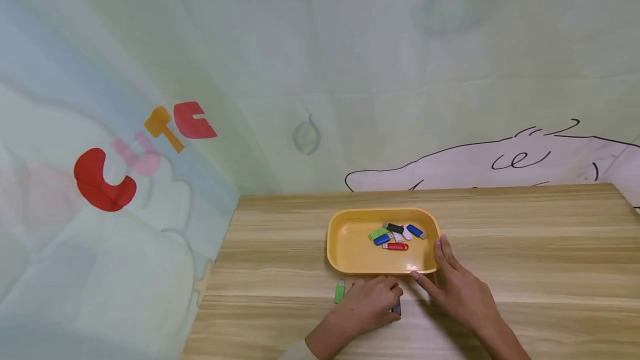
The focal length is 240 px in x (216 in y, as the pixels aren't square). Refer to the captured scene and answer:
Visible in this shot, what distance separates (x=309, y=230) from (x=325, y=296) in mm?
178

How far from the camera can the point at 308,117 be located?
497 mm

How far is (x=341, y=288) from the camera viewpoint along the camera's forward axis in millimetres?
531

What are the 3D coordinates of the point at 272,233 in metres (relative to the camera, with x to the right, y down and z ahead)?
(-0.150, 0.157, 0.643)

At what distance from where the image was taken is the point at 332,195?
704mm

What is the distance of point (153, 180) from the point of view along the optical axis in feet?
1.457

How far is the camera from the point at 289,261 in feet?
1.916

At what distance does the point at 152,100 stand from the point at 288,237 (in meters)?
0.430

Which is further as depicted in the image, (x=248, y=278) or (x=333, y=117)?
(x=248, y=278)

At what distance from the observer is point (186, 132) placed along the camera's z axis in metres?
0.517

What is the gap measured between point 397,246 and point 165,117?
57.3cm

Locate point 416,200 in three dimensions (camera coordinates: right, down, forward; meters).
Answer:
(0.229, 0.060, 0.646)

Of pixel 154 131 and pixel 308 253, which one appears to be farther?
pixel 308 253

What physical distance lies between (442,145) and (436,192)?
17.8cm

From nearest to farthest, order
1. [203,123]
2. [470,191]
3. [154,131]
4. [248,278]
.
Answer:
[154,131]
[203,123]
[248,278]
[470,191]

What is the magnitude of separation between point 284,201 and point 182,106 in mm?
357

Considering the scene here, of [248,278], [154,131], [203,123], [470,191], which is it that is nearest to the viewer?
[154,131]

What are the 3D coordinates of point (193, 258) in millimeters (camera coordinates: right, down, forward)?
(-298, 189, 535)

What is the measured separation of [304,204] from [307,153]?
0.187 meters

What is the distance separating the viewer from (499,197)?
62.4cm

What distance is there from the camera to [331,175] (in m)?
0.645

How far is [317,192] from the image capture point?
2.312ft

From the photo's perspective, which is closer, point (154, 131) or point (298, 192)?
point (154, 131)
